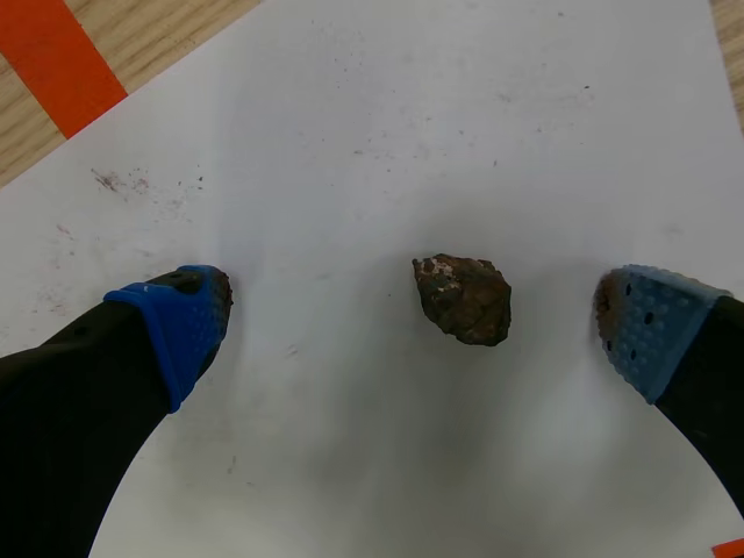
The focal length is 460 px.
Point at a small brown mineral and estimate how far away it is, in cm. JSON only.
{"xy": [466, 295], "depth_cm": 9.8}
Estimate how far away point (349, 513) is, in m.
0.149
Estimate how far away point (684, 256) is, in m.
0.110
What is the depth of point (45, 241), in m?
0.118
